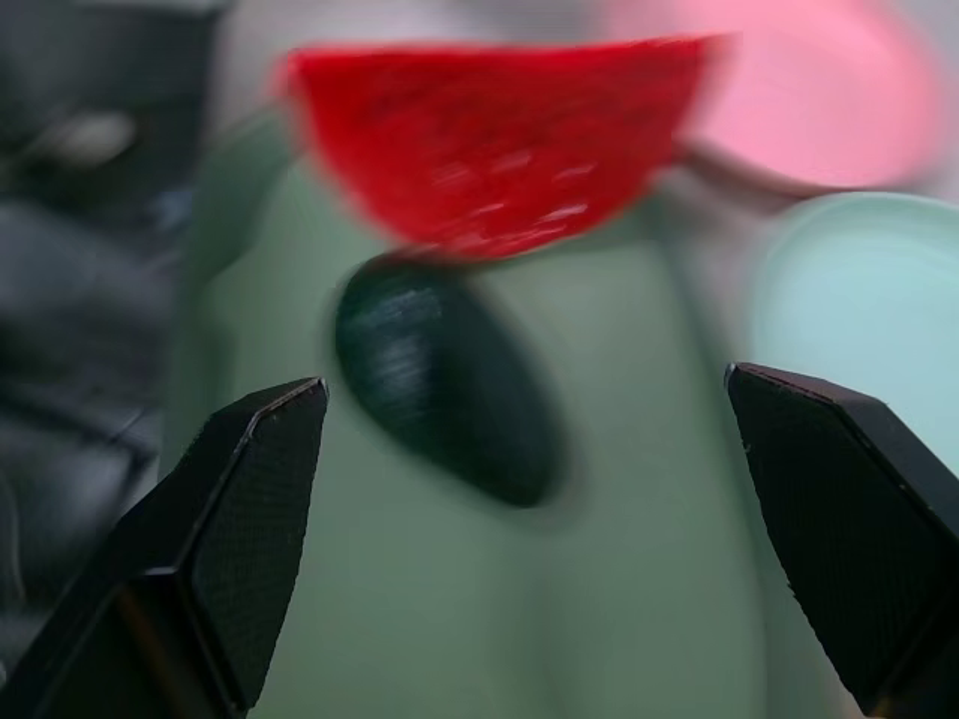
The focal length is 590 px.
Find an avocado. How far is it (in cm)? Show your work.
Pixel: (448, 382)
Opposite edges: (367, 263), (520, 506)
Span in pixels = sqrt((520 - 367)**2 + (506 - 263)**2) = 287 px
True span ~ 9.0 cm
Depth = focal length * true span / span in pixels = 590 * 9.0 / 287 = 18.5 cm
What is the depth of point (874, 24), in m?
0.332
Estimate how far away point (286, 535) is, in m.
0.079
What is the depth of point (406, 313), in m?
0.174
